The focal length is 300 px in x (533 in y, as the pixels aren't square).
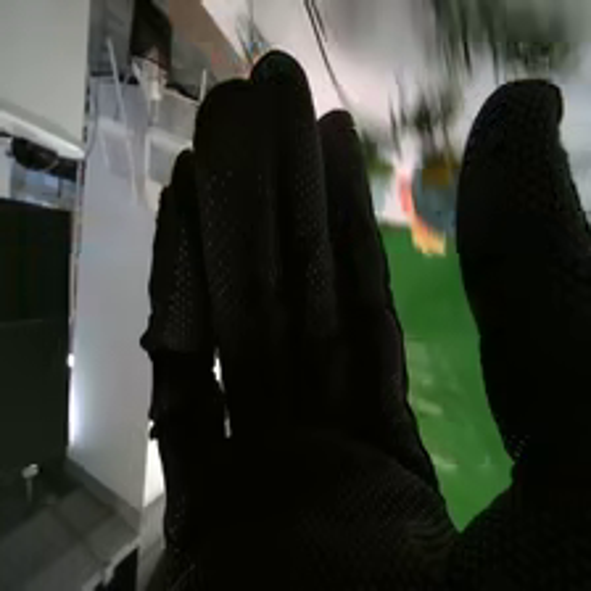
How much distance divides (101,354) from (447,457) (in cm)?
312.9

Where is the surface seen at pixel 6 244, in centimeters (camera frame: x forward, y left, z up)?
(66.7, 65.7, 6.3)

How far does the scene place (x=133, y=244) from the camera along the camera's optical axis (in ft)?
9.302

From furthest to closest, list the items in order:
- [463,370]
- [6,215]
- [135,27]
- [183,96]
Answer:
[183,96]
[135,27]
[463,370]
[6,215]

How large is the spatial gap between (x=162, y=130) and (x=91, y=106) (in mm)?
811

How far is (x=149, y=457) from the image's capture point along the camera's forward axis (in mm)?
2958

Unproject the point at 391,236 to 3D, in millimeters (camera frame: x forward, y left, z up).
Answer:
(1328, -416, 144)

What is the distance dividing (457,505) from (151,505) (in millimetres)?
2957

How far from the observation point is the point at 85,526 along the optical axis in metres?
2.870

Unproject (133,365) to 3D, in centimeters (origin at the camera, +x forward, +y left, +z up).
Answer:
(288.9, 160.9, -39.5)

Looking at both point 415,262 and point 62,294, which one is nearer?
point 62,294

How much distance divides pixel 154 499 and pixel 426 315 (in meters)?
2.996

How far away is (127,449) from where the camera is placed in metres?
2.946

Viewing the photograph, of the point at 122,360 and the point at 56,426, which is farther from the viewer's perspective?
the point at 122,360

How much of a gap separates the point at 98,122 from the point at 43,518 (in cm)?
217.2

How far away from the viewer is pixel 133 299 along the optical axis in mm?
2858

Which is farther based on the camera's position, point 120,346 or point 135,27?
point 120,346

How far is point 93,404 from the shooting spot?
9.945 ft

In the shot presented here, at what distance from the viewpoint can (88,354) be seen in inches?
119.06

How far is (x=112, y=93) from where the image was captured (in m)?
2.666

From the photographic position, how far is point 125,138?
2.626m

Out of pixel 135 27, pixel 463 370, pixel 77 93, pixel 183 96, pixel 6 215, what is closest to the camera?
pixel 6 215

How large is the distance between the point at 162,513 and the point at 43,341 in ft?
9.623
